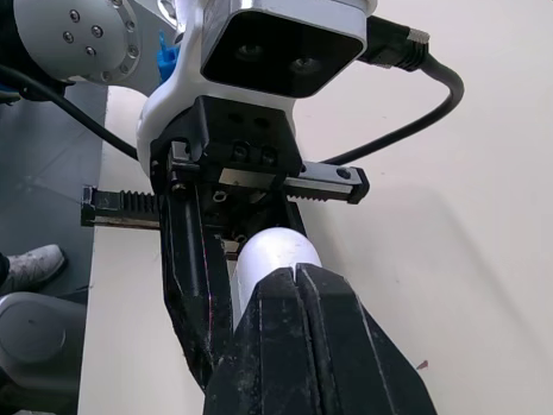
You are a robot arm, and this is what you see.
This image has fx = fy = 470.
1. How far does the case at (275, 255) sit from point (168, 396) in metres? Number only.
0.144
2. How far does point (352, 394) sit from point (101, 371) in metres? Number only.
0.205
3. How far does point (201, 261) sit from point (322, 75) in metres? Number only.
0.067
4. How far does point (89, 394) sit from point (93, 339) in metres? Number only.
0.030
5. Find the depth of point (352, 394). Measure in metres. Number only.
0.059
6. Tell me how far into the scene point (101, 371) sits, measured from the camera. Measure in metres. Number only.
0.228
